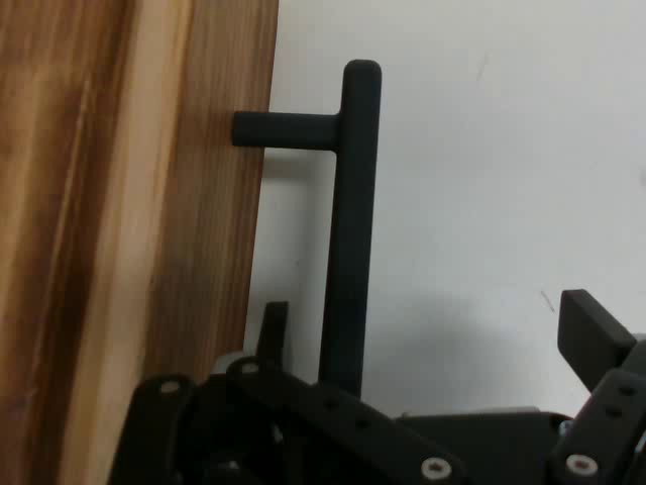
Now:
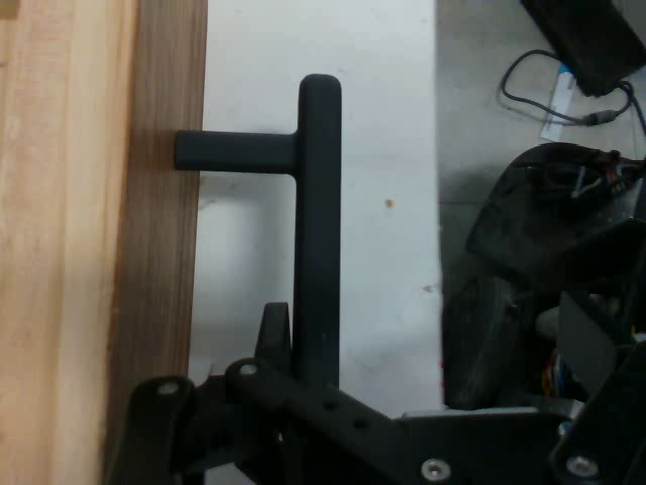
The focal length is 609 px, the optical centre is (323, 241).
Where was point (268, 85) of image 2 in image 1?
out of view
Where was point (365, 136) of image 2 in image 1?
out of view
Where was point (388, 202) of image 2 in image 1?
out of view
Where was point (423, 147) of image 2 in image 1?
out of view
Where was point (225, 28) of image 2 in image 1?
out of view
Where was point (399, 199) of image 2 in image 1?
out of view
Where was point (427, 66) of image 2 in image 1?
out of view
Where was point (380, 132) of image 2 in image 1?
out of view
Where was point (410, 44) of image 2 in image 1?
out of view
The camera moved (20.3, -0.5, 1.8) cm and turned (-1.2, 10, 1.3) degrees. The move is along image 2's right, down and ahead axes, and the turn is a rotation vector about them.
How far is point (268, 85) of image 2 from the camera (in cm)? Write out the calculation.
Match in image 1: out of view, so can't triangulate
Estimated depth ≈ 27.5 cm
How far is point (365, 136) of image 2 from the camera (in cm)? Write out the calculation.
Match in image 1: out of view, so can't triangulate
Estimated depth ≈ 27.7 cm
